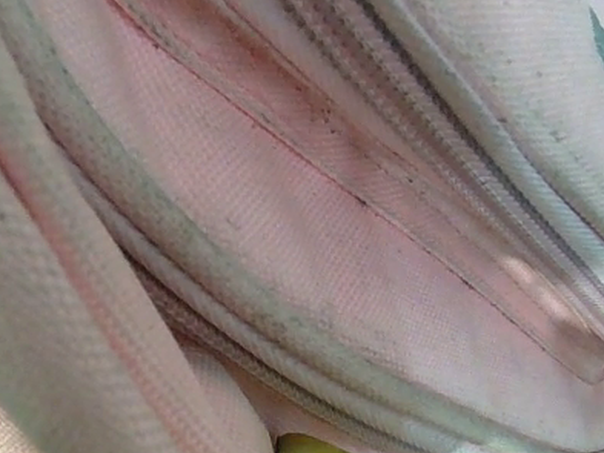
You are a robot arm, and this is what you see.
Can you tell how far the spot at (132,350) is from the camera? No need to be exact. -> Approx. 6 centimeters
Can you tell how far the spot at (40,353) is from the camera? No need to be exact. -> Approx. 6 centimeters
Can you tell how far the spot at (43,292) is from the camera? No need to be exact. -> Approx. 6 centimeters
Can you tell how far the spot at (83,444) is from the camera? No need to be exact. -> Approx. 6 centimeters
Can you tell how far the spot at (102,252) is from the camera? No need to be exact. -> Approx. 6 centimeters
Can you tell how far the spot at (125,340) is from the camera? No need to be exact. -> Approx. 6 centimeters
